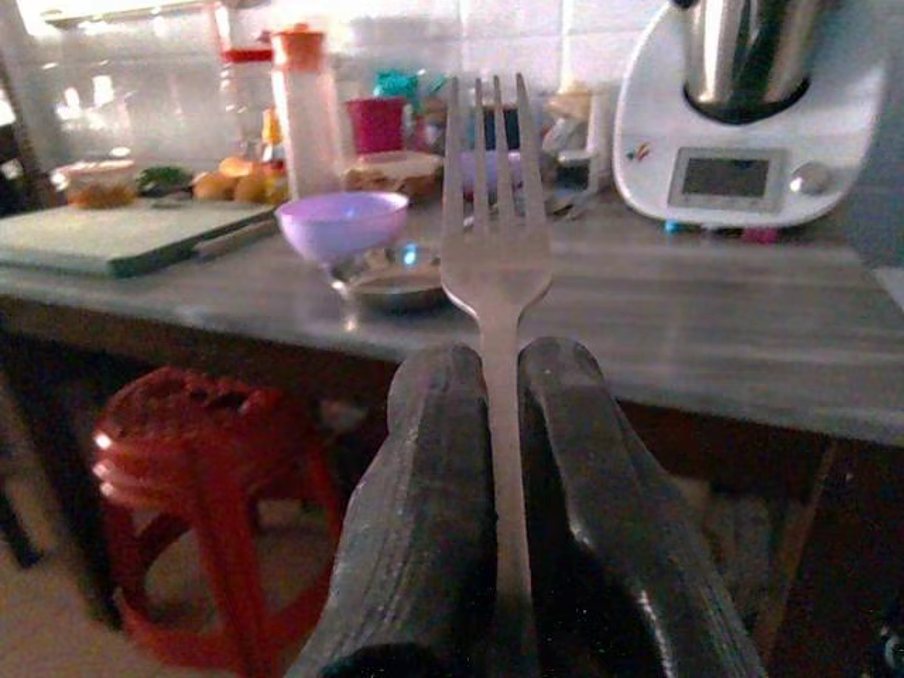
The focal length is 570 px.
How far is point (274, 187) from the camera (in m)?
0.846
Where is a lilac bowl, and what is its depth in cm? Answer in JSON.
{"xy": [331, 226], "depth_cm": 53.9}
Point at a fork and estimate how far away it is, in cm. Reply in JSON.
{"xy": [495, 264], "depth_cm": 11.6}
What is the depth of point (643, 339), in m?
0.415
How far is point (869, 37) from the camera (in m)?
0.631
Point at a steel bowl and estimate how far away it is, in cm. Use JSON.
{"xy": [410, 276], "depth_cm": 54.1}
